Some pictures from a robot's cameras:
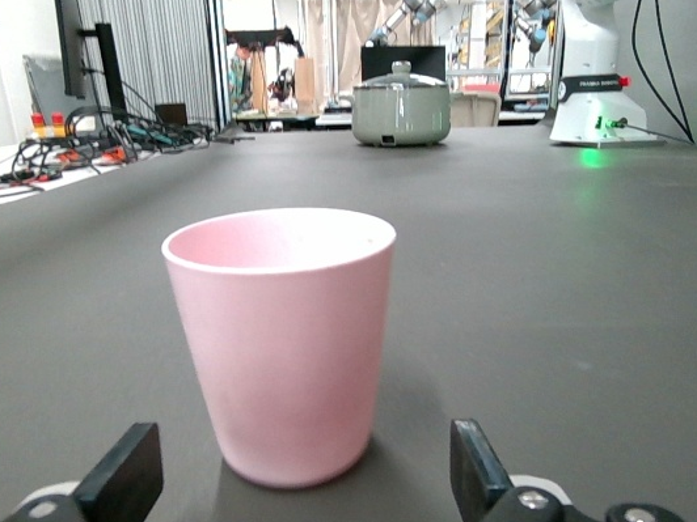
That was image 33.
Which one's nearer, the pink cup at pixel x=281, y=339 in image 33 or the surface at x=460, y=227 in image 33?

the pink cup at pixel x=281, y=339 in image 33

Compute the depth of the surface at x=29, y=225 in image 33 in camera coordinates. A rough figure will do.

about 0.54 m

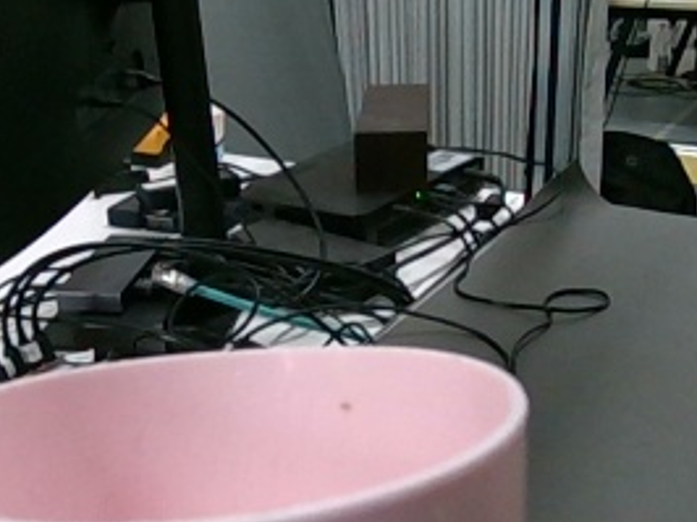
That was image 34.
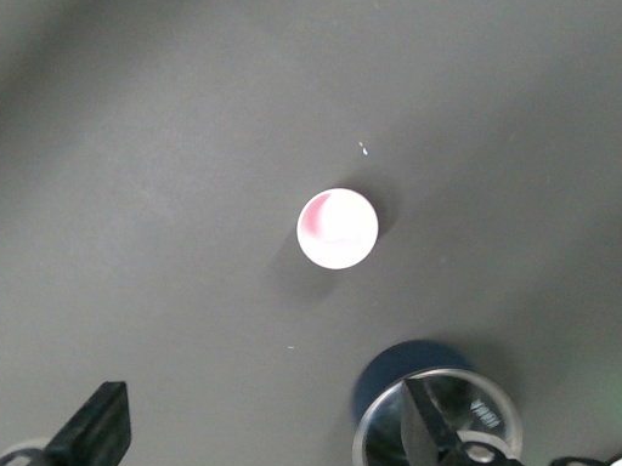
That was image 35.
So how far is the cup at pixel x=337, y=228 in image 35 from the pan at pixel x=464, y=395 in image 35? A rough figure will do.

about 0.21 m

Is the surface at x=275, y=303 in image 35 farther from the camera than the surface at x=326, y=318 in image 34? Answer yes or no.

no

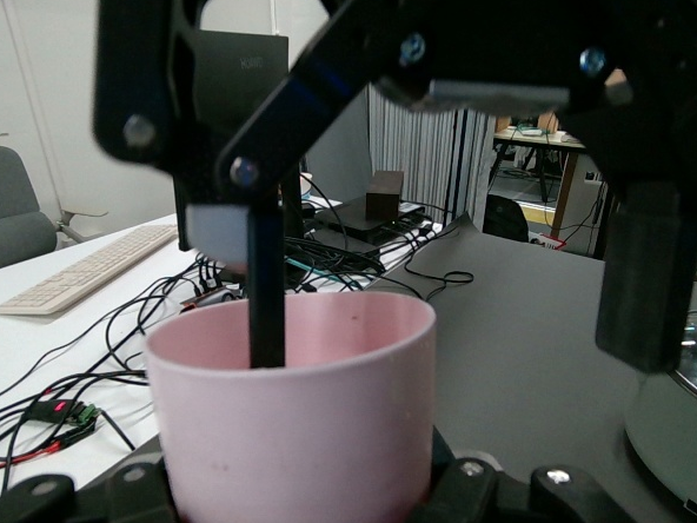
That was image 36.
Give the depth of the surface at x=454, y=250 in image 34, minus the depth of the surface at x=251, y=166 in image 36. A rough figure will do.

1.00 m

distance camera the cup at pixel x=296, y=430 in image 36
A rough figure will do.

about 0.08 m

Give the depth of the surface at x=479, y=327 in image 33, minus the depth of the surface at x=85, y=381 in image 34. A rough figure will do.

0.13 m

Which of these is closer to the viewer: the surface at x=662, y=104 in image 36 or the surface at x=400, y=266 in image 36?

the surface at x=662, y=104 in image 36

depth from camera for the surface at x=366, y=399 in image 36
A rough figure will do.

about 0.09 m

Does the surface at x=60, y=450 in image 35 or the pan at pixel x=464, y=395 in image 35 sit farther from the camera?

the pan at pixel x=464, y=395 in image 35

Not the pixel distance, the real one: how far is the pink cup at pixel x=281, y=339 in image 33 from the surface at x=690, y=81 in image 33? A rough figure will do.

about 1.22 m

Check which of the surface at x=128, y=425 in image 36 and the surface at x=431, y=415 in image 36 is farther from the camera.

the surface at x=128, y=425 in image 36

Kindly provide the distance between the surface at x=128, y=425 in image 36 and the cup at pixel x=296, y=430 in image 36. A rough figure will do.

about 0.60 m

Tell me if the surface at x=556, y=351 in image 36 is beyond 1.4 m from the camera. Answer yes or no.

no

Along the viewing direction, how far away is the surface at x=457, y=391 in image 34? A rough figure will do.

about 0.13 m

